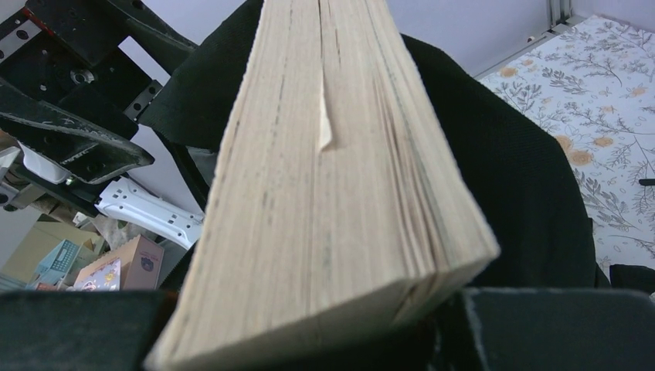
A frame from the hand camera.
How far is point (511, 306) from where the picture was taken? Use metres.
0.032 metres
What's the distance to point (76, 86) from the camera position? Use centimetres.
24.3 centimetres
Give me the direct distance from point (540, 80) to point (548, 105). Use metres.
0.073 metres
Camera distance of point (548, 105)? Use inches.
22.0 inches
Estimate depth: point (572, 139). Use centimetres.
49.8 centimetres
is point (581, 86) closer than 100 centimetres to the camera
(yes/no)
yes
